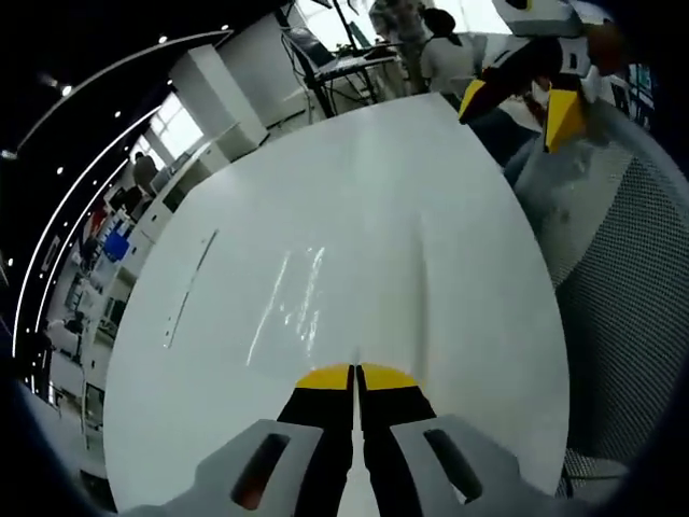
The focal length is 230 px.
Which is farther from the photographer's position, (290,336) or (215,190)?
(215,190)

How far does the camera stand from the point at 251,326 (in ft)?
0.878

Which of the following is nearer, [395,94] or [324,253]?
[324,253]

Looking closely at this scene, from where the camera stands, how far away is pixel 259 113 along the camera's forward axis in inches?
152.68

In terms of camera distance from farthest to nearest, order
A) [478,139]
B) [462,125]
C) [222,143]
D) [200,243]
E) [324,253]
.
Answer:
1. [222,143]
2. [200,243]
3. [462,125]
4. [478,139]
5. [324,253]

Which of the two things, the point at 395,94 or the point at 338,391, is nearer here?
the point at 338,391

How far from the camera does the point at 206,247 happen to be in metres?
0.455

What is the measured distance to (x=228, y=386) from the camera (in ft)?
0.742

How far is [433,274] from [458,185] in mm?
141

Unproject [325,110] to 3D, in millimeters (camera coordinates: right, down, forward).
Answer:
(-109, -648, 836)

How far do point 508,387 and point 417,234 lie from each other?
189 mm

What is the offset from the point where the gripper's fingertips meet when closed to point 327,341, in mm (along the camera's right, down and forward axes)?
(-21, 32, 95)

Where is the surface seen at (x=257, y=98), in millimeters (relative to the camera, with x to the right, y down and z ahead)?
(-1934, -3352, 3589)

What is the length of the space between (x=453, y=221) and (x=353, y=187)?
17.3cm

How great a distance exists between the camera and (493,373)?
0.143 m

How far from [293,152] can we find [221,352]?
525 mm

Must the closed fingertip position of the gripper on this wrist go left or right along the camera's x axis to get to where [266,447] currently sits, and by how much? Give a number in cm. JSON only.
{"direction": "left", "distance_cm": 2.1}

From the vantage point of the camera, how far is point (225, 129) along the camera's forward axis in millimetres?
3225

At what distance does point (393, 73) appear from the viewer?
1.425 meters

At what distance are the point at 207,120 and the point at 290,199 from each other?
4664mm

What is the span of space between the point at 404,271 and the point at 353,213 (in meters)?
0.124

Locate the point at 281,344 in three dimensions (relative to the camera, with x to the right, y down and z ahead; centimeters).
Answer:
(-7.8, 9.5, 23.7)

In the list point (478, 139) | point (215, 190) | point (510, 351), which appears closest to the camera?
point (510, 351)

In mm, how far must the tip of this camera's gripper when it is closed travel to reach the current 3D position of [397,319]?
95

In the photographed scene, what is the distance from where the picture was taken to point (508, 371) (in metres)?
0.138

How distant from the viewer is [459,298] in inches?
7.61

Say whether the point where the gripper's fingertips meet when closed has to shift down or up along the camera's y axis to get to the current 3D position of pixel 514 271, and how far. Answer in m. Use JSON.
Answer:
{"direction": "up", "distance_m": 0.038}
